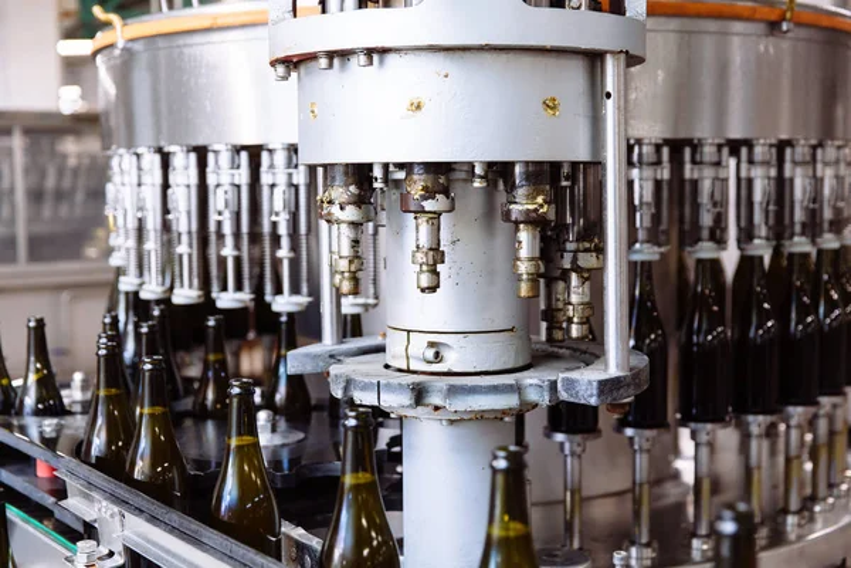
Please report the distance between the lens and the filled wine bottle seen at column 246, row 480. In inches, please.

approx. 84.0 inches

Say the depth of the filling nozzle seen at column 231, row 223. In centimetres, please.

approx. 252.7 centimetres

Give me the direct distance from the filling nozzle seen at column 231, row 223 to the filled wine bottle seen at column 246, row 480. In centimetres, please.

approx. 55.2 centimetres

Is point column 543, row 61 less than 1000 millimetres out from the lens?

no

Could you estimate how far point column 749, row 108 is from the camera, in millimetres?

approx. 2328 millimetres

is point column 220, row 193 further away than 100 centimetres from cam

yes

